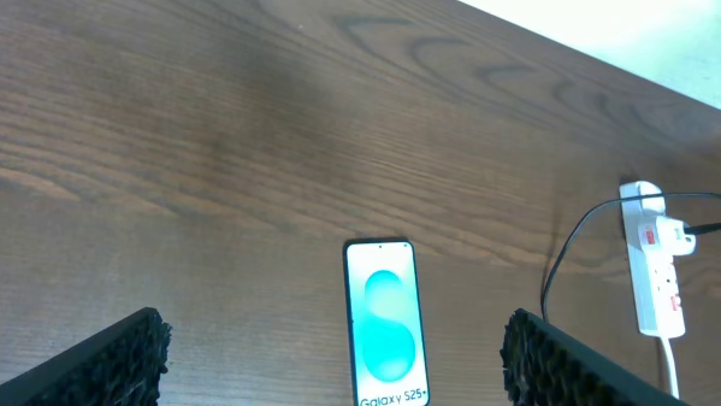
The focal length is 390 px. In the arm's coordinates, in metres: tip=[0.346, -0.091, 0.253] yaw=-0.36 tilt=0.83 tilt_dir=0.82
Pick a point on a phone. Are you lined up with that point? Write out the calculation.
Phone: pixel (390, 383)
Where the gripper would land if lowered straight down: (216, 315)
Offset right in the picture ≈ 0.159 m
Offset up in the picture ≈ -0.059 m
Picture right, in the arm's axes = (cos(yaw), sin(yaw)) = (cos(-0.36), sin(-0.36)) = (0.936, -0.352)
Picture up, in the arm's axes = (-sin(yaw), cos(yaw)) = (0.352, 0.936)
Move = offset right * picture right + offset up * picture up = 0.159 * (0.936, -0.352) + (-0.059) * (0.352, 0.936) = (0.128, -0.111) m
New position = tip + move = (0.346, -0.091) + (0.128, -0.111) = (0.474, -0.202) m
Distance to move = sqrt(0.128^2 + (-0.111)^2) = 0.169 m
Lined up (within 0.02 m)? 0.169 >= 0.02, so no
